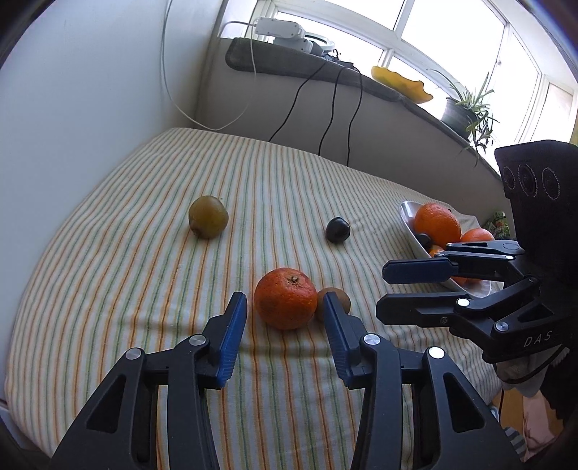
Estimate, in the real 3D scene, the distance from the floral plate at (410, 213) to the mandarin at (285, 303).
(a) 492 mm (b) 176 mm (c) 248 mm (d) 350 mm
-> (c)
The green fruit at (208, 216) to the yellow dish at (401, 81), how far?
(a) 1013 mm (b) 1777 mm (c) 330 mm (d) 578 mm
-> (d)
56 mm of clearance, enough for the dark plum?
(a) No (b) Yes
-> (b)
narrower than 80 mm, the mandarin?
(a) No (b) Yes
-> (b)
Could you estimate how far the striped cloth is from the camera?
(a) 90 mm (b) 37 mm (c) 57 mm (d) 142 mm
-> (d)
